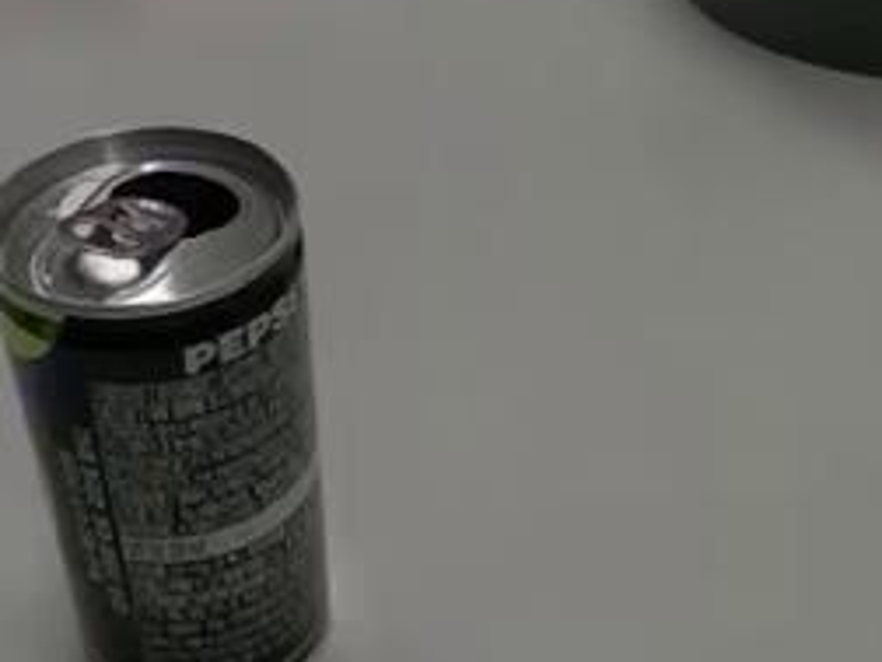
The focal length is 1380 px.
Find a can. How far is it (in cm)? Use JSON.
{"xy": [155, 338], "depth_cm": 20.8}
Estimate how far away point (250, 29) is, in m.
0.49
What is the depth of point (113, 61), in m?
0.47
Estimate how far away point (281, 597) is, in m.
0.26
